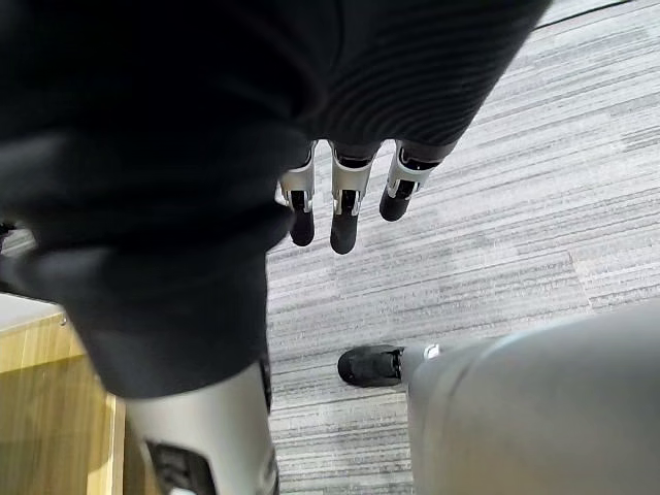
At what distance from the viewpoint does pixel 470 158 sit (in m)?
0.564

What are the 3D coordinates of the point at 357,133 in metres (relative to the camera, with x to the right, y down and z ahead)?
(0.009, -0.030, 0.073)

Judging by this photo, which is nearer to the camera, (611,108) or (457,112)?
(457,112)

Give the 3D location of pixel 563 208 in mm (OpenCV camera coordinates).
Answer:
(384, -83, 488)

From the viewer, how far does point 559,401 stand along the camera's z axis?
0.104 metres

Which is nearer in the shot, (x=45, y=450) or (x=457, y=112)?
(x=457, y=112)

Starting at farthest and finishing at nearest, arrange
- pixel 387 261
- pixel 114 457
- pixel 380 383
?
pixel 387 261, pixel 380 383, pixel 114 457

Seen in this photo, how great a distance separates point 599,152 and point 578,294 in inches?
9.45

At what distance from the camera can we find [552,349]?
12.0 cm

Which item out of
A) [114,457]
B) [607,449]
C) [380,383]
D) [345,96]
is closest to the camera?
[345,96]

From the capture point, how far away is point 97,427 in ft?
1.064

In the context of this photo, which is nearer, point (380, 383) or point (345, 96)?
point (345, 96)

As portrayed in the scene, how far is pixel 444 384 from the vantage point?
0.178m

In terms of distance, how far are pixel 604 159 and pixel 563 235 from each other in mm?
145

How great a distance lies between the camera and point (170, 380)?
5.3 cm

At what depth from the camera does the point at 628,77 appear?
51.0cm

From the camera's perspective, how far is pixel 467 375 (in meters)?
0.154

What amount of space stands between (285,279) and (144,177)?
0.575 m

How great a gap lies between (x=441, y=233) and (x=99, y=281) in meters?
0.557

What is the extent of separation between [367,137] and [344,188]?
6.4 cm

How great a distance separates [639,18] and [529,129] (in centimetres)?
30.2

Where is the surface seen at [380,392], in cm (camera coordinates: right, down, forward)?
(9.6, 21.1, 50.0)

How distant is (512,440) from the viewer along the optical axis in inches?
4.46
